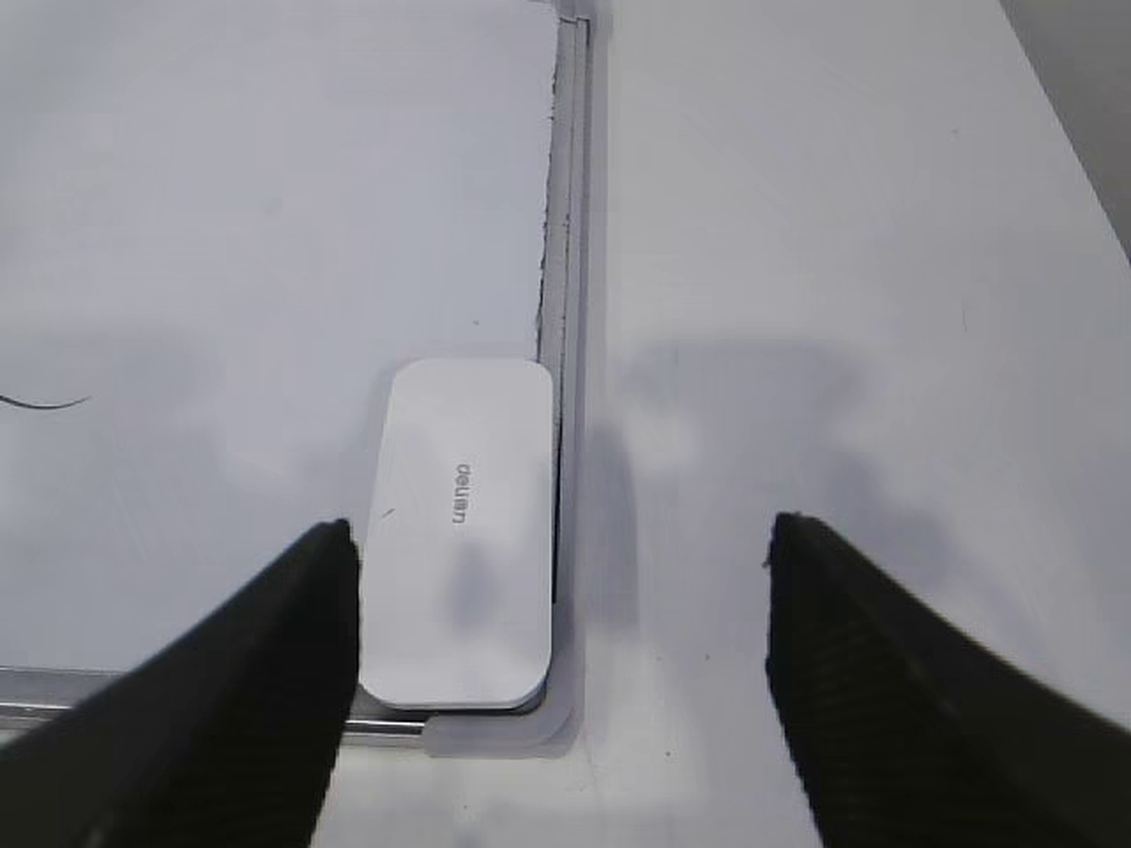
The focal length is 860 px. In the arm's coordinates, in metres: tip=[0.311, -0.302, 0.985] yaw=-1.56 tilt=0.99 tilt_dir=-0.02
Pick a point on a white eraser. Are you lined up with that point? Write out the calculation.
White eraser: pixel (462, 532)
Where the gripper would land, going straight down: (522, 787)
Offset right in the image ≈ -0.022 m
Offset up in the image ≈ 0.071 m
Image right, in the arm's axes = (cos(yaw), sin(yaw)) = (cos(-1.56), sin(-1.56)) = (0.011, -1.000)
Image up, in the arm's axes = (-sin(yaw), cos(yaw)) = (1.000, 0.011)
Move = offset right * image right + offset up * image up = -0.022 * (0.011, -1.000) + 0.071 * (1.000, 0.011) = (0.071, 0.023) m
Target = tip + move = (0.311, -0.302) + (0.071, 0.023) = (0.382, -0.279) m
Length of the move = sqrt(0.071^2 + 0.023^2) = 0.075 m
Lined up (within 0.02 m)? 0.075 >= 0.02, so no
